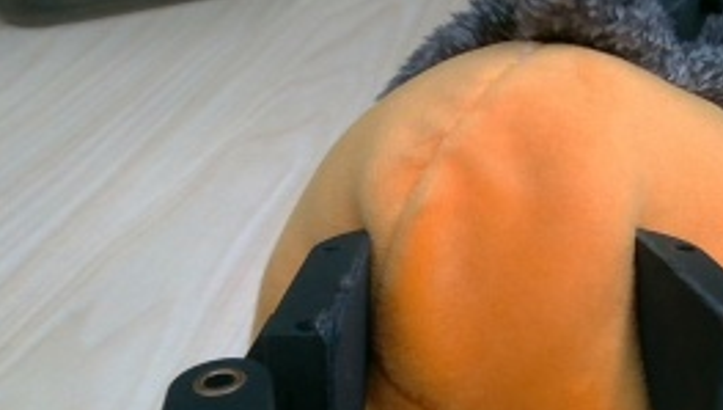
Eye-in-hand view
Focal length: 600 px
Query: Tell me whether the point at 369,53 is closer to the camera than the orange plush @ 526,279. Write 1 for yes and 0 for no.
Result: 0
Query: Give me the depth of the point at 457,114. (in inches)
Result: 3.9 inches.
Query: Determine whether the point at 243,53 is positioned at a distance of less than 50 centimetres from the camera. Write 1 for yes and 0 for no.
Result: 1
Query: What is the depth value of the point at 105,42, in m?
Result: Depth: 0.303 metres.
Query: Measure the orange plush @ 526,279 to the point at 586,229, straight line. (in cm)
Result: Roughly 1.2 centimetres in a straight line.
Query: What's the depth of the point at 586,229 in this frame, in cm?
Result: 8.6 centimetres.
